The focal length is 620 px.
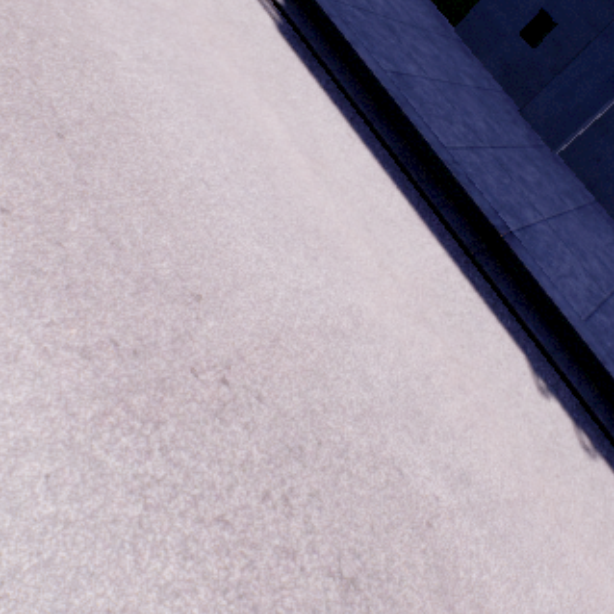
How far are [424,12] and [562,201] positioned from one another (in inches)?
166

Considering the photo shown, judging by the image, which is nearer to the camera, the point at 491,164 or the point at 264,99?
the point at 264,99

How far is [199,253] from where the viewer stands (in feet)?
13.2

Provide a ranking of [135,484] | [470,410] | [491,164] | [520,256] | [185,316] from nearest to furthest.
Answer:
[135,484], [185,316], [470,410], [520,256], [491,164]

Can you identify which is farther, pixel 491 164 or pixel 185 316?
pixel 491 164

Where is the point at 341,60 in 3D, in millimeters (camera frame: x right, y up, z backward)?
(422, 2918, -7018)

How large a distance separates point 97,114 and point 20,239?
1.25 m

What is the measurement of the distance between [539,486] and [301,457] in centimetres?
218

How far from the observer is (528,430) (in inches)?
197

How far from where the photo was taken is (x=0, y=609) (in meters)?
2.50

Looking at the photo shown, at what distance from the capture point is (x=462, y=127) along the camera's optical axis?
25.0 feet

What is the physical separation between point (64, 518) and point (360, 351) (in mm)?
2151

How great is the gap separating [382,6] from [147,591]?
825cm

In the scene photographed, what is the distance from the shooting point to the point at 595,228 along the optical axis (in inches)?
339

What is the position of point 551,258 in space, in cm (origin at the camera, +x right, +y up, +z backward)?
(286, 57, -681)

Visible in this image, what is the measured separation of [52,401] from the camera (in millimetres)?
3007

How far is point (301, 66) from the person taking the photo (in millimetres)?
6450

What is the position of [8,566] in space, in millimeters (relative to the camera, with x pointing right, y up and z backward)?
(-1049, -922, -2582)

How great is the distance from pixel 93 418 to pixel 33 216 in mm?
1171

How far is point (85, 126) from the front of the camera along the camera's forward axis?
4.10 metres

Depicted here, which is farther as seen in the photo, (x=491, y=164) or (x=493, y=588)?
(x=491, y=164)

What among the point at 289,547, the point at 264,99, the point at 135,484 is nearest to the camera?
the point at 135,484

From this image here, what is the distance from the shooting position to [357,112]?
6611mm
